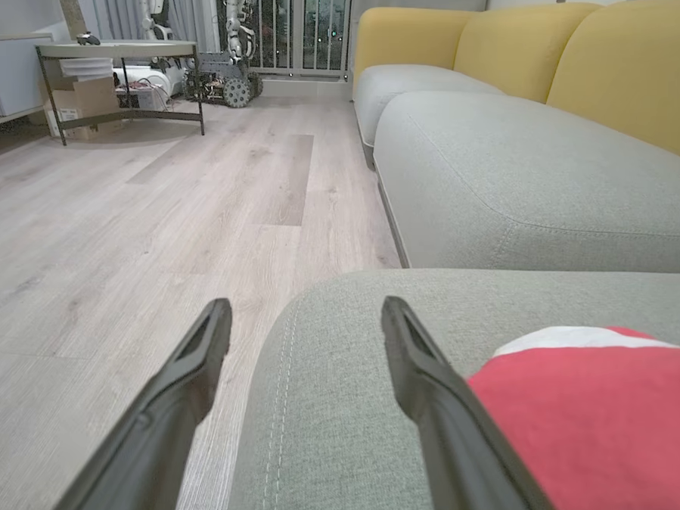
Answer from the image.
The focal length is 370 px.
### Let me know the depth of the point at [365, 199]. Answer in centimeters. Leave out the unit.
144.6

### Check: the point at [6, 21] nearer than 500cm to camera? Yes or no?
yes

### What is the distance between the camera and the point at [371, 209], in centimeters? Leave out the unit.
136.2

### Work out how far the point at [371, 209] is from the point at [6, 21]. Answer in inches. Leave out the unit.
95.0

